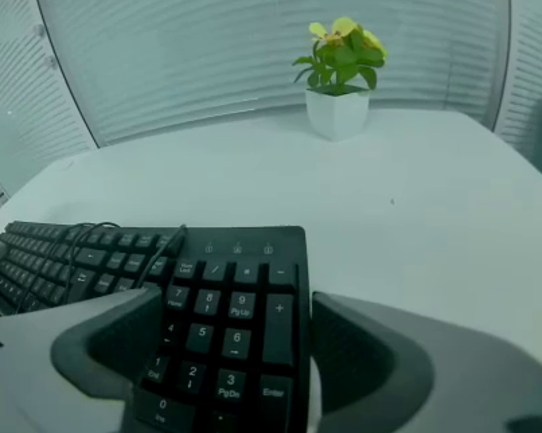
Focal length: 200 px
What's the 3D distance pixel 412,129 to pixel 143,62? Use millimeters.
522 mm.
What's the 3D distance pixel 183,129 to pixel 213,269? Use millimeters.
370 mm.
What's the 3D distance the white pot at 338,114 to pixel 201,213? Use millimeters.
211 mm.
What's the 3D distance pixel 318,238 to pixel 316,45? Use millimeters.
228 mm.
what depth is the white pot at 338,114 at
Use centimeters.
24.6 cm.
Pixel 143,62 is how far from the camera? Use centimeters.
29.8 cm.
